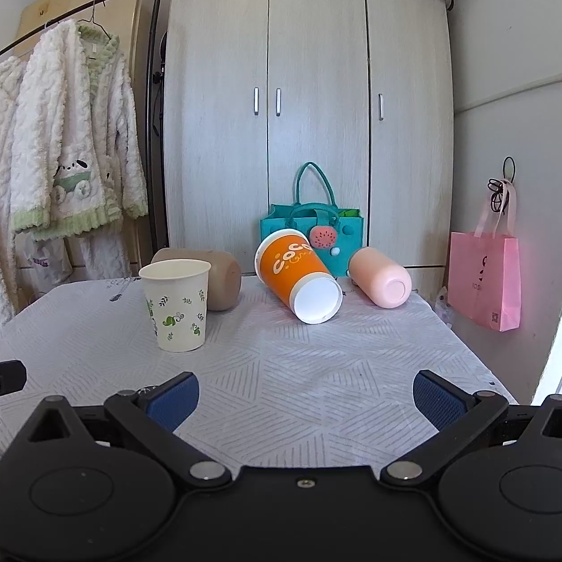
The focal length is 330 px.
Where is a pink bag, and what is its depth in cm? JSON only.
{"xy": [487, 280], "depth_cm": 86.1}
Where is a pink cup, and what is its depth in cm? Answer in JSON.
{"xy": [379, 283], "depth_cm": 40.4}
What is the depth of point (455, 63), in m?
0.975
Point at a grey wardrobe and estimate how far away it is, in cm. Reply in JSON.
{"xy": [310, 121], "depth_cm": 99.2}
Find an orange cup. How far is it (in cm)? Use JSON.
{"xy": [299, 276], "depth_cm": 36.9}
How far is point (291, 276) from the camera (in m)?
0.377
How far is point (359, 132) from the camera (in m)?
1.025
